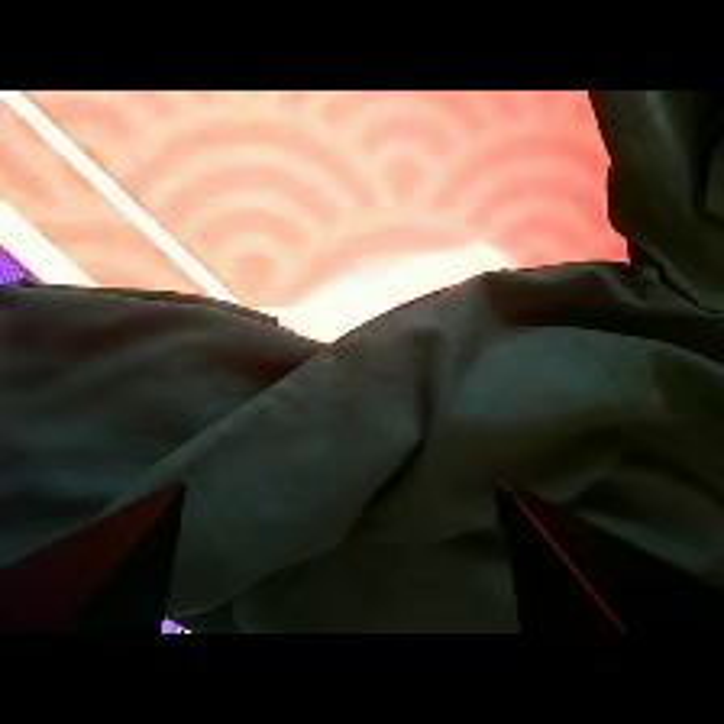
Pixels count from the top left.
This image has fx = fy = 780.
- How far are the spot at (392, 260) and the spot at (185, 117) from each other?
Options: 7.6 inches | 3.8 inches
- 3.8 inches
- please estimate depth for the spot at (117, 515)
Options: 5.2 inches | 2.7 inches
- 5.2 inches
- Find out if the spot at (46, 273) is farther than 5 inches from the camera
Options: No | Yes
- Yes
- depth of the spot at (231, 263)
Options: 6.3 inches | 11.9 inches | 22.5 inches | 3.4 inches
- 11.9 inches
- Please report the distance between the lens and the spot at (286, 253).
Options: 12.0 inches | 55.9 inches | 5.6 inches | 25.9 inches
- 12.0 inches
